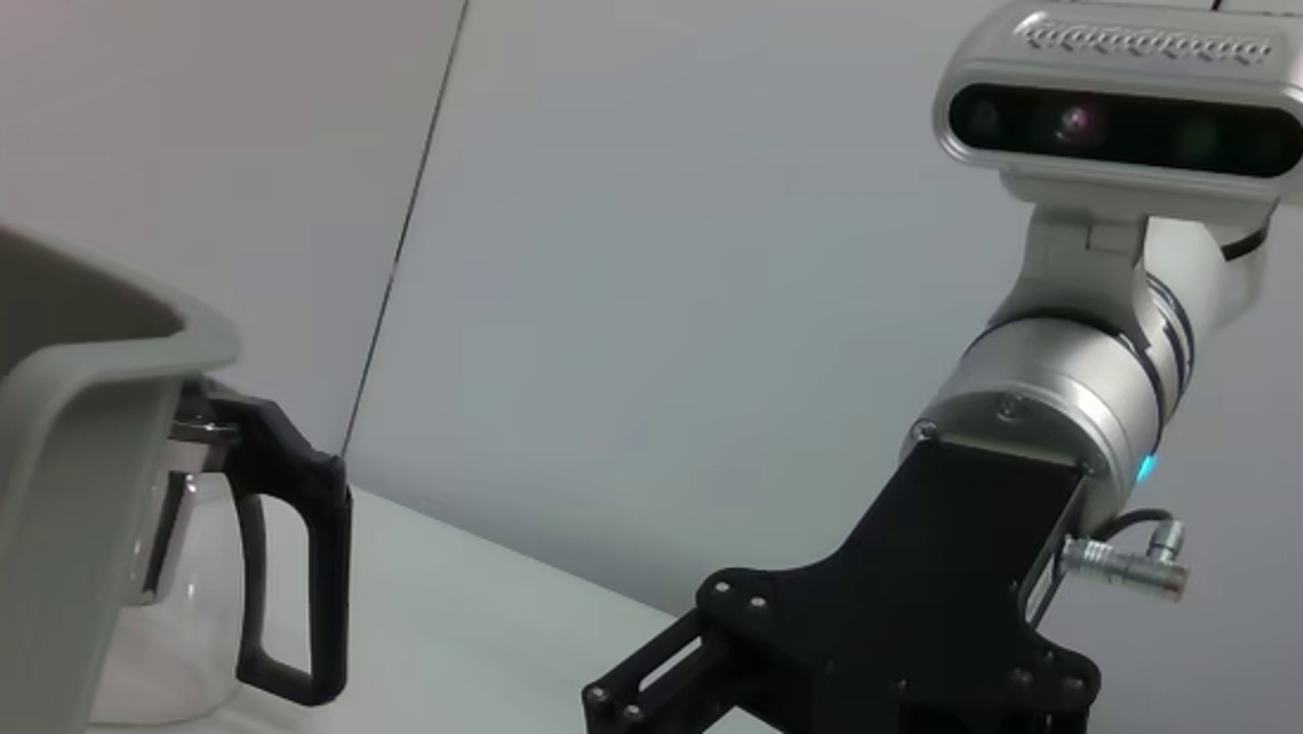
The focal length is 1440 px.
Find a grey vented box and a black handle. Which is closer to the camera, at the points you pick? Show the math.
Grey vented box: pixel (48, 362), depth ≈ 19.2 cm
Black handle: pixel (274, 464), depth ≈ 49.8 cm
Compare the depths: 19.2 < 49.8
Answer: grey vented box
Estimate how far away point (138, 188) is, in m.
0.635
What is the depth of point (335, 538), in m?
0.503
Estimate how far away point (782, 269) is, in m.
0.831
